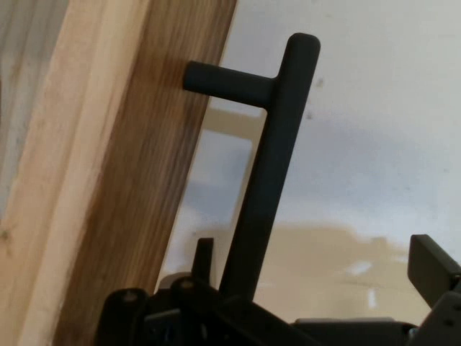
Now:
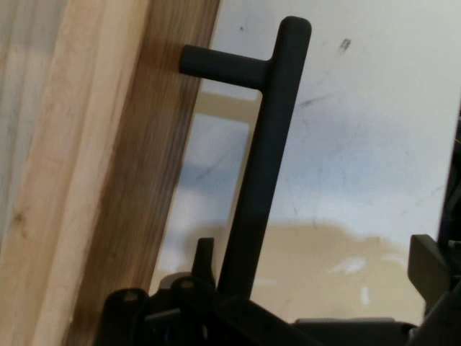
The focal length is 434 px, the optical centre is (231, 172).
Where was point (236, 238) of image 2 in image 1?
moved
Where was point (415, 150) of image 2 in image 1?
out of view
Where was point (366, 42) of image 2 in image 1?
out of view
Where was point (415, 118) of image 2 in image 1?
out of view
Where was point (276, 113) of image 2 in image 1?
moved
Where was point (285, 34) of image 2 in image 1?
moved
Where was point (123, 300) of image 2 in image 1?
on the gripper
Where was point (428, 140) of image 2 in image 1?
out of view
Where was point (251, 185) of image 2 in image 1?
moved
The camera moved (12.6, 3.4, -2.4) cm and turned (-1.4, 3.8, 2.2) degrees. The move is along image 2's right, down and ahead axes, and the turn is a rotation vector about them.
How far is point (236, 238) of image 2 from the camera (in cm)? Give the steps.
In image 1: it moved, so can't triangulate
Depth ~ 16.3 cm
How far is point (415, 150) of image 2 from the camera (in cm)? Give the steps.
In image 1: out of view, so can't triangulate
Depth ~ 25.2 cm
